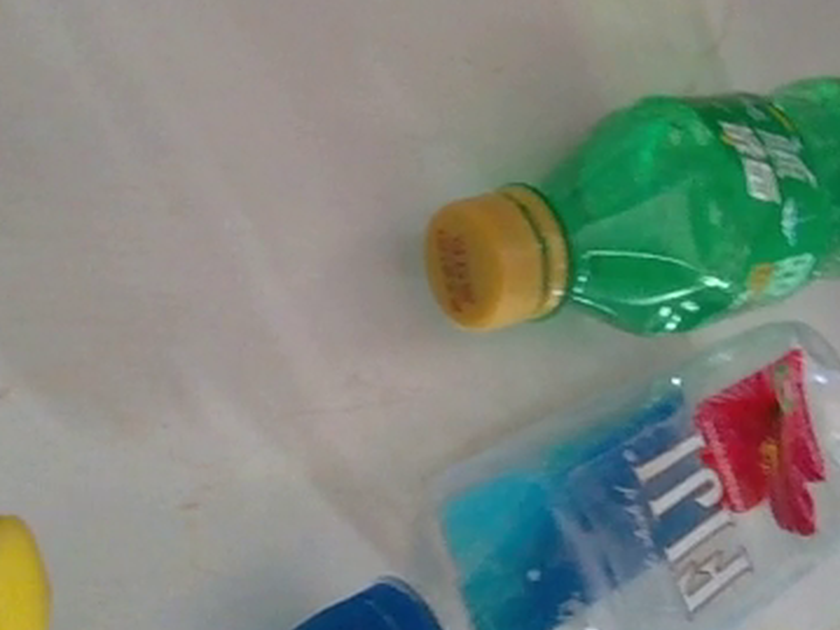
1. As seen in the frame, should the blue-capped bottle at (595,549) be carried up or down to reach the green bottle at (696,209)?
Up
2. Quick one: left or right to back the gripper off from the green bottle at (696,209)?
Left
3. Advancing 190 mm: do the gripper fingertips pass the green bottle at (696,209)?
Yes
